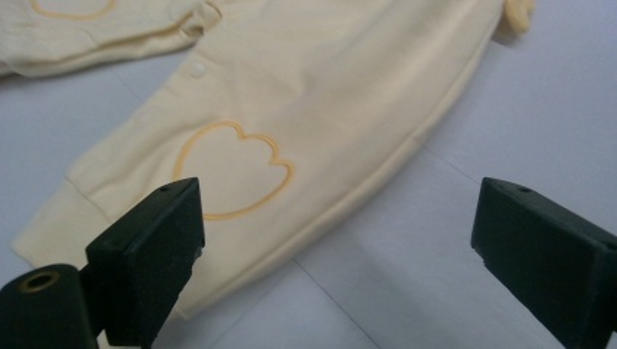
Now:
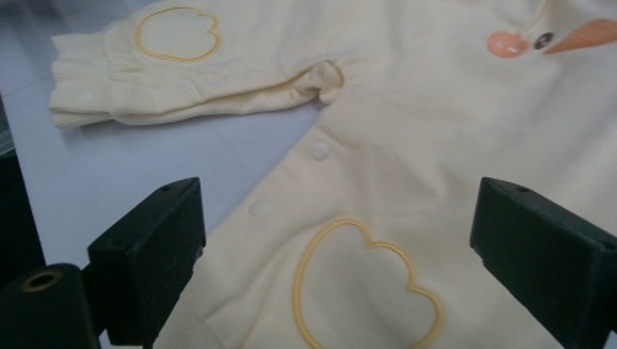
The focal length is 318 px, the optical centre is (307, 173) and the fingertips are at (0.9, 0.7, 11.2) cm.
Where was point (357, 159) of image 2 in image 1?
[229, 73]
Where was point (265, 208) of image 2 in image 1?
[148, 117]
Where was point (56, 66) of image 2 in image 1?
out of view
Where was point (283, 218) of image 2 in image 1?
[164, 123]
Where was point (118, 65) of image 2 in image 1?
[10, 21]
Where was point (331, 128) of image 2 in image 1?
[206, 51]
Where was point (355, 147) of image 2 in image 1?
[228, 64]
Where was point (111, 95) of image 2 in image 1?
[4, 45]
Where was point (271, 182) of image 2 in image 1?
[155, 99]
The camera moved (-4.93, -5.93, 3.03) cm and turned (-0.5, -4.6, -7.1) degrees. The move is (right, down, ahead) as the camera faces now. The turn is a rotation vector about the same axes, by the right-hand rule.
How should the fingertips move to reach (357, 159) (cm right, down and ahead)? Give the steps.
In image 1: (229, 73)
Lens distortion: small
With the camera's turn undone = (229, 73) rotated by (0.5, 4.6, 7.1) degrees = (268, 64)
Shift in y = 64 - 159 = -95 px
Pixels from centre = 64 - 173 = -109 px
Depth = (focal length * move down - pixels from centre * move ahead) / shift = (318 * (-5.93) - (-109) * 3.03) / (-95) = (-1885.74 - (-330.27)) / (-95) = -1555.47 / (-95) = 16.4 cm
Right of the camera = (x - centre x) * depth / focal length = (357 - 307) * 16.4 / 318 = 2.6 cm
Down from the camera = (y - centre y) * depth / focal length = (159 - 173) * 16.4 / 318 = -0.7 cm
From the fingertips = (right, down, depth) - fingertips = (2.6, -0.7, 16.4) - (0.9, 0.7, 11.2) = (1.7, -1.4, 5.2) cm
Between the fingers? no
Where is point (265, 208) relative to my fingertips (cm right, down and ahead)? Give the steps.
In image 1: (148, 117)
Lens distortion: small
With the camera's turn undone = (148, 117) rotated by (0.5, 4.6, 7.1) degrees = (186, 99)
Shift in y = 99 - 208 = -109 px
Pixels from centre = 99 - 173 = -74 px
Depth = (focal length * move down - pixels from centre * move ahead) / shift = (318 * (-5.93) - (-74) * 3.03) / (-109) = (-1885.74 - (-224.22)) / (-109) = -1661.52 / (-109) = 15.2 cm
Right of the camera = (x - centre x) * depth / focal length = (265 - 307) * 15.2 / 318 = -2.0 cm
Down from the camera = (y - centre y) * depth / focal length = (208 - 173) * 15.2 / 318 = 1.7 cm
From the fingertips = (right, down, depth) - fingertips = (-2.0, 1.7, 15.2) - (0.9, 0.7, 11.2) = (-2.9, 1.0, 4.0) cm
Between the fingers? no
